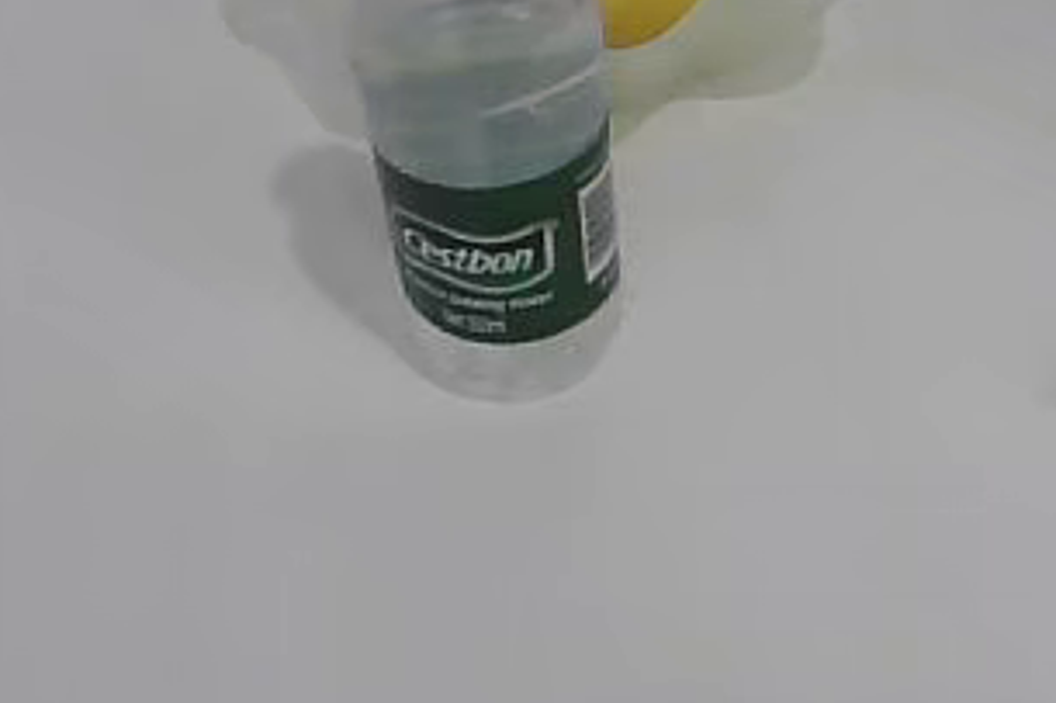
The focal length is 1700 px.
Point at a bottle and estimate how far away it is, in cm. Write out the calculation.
Location: (476, 25)
Edge pixels: (365, 106), (607, 86)
Size in the image = √((607 - 365)² + (106 - 86)²) = 243 px
Actual size ≈ 5.7 cm
Distance = focal length · actual size / size in the image = 1700 · 5.7 / 243 = 39.9 cm
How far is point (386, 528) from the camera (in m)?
0.440
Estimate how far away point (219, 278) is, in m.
0.497
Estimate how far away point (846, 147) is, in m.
0.526
